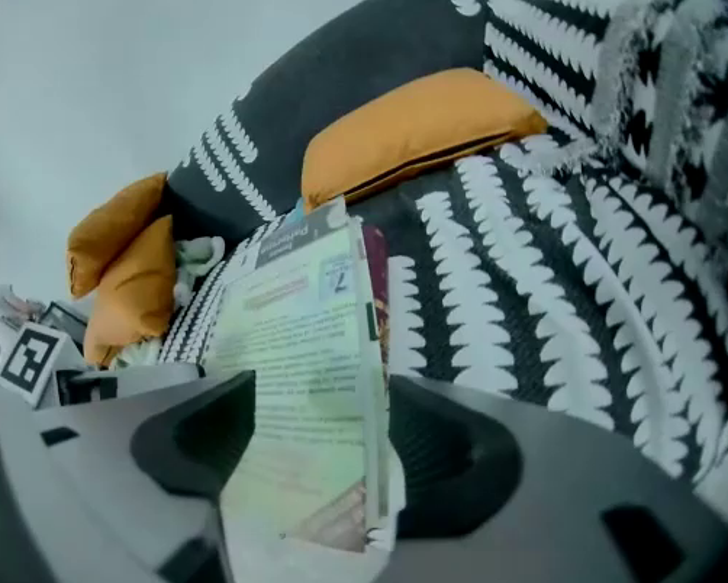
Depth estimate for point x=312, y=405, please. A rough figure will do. 12 centimeters
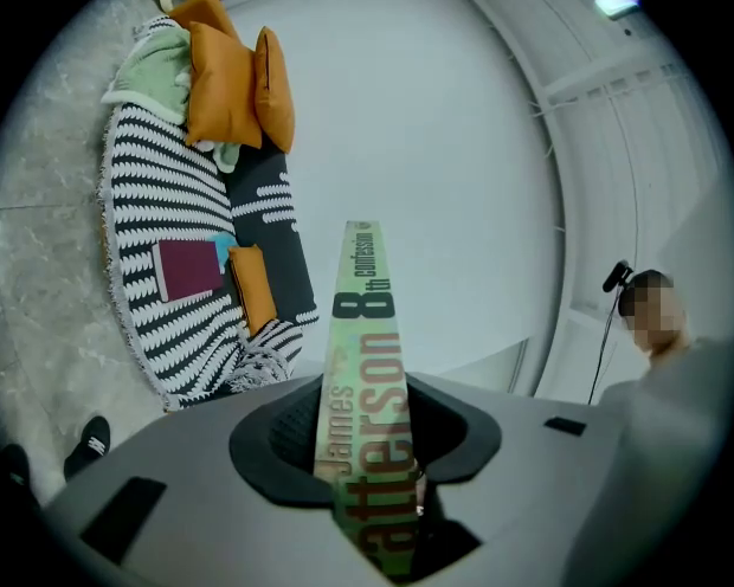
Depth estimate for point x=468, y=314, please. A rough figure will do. 116 centimeters
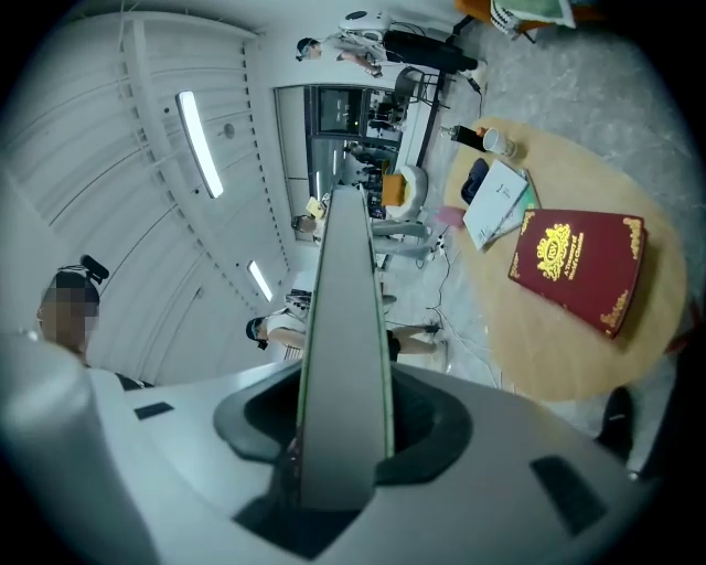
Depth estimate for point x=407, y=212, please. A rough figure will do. 238 centimeters
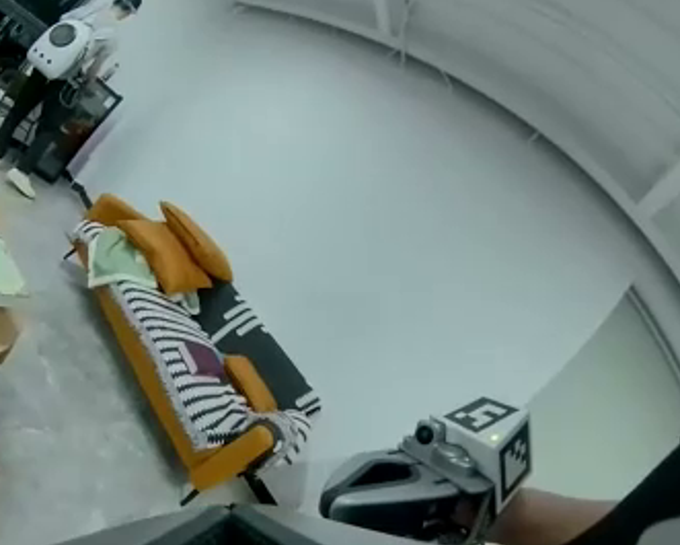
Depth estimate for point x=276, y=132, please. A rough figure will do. 234 centimeters
